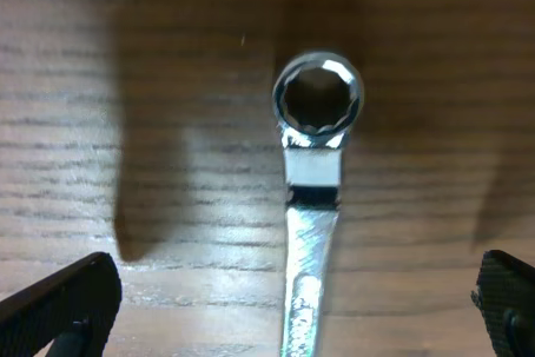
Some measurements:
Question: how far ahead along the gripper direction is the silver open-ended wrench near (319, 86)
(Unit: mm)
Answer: 8 millimeters

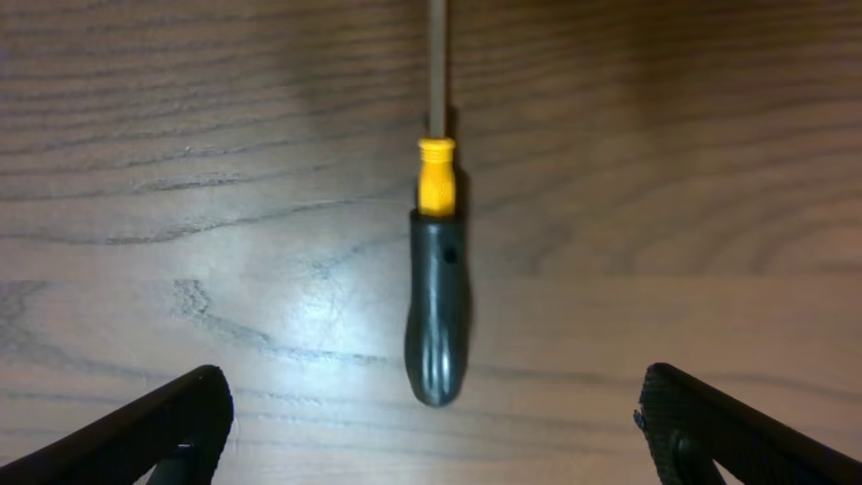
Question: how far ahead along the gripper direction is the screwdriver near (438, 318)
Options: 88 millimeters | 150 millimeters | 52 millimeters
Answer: 52 millimeters

